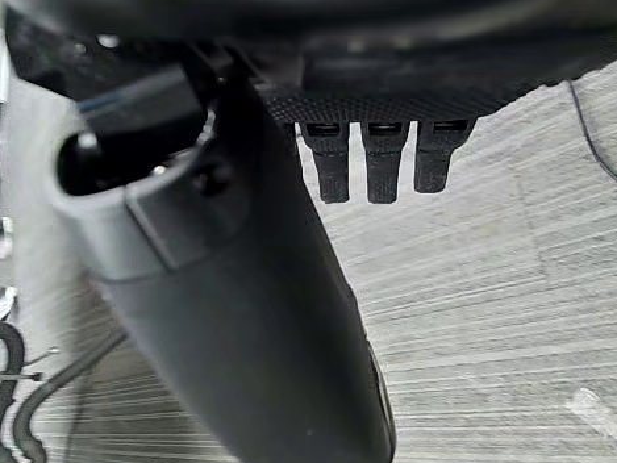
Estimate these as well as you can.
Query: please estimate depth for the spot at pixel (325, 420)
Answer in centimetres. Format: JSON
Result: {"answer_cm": 6.6}
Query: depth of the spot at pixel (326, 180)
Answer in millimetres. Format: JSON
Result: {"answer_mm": 153}
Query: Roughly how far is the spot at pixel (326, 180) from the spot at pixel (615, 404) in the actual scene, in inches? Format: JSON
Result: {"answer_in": 21.6}
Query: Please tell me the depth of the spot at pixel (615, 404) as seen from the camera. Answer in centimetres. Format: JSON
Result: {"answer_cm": 46.5}
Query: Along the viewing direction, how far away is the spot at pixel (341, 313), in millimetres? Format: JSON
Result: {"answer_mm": 65}
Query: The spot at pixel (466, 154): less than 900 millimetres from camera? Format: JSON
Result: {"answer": true}
